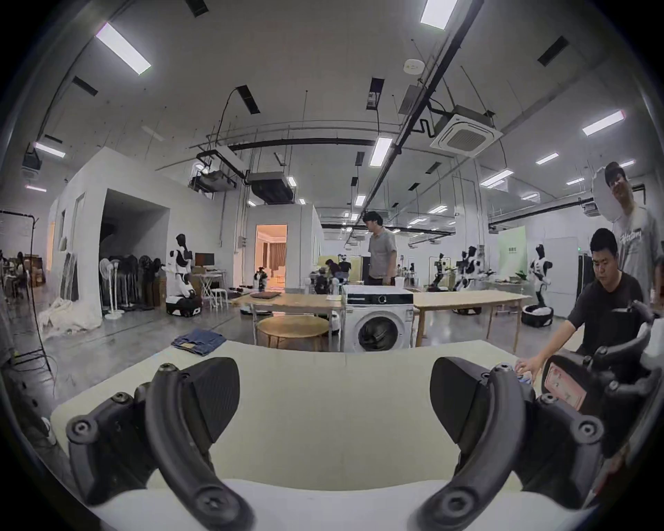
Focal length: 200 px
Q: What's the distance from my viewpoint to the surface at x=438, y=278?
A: It's about 614.3 cm away.
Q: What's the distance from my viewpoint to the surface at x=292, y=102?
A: It's about 389.6 cm away.
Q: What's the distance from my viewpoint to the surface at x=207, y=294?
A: It's about 419.5 cm away.
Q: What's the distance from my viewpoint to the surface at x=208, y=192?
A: It's about 538.9 cm away.
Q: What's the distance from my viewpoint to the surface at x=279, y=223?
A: It's about 645.8 cm away.
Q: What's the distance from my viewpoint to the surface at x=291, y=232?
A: It's about 647.4 cm away.
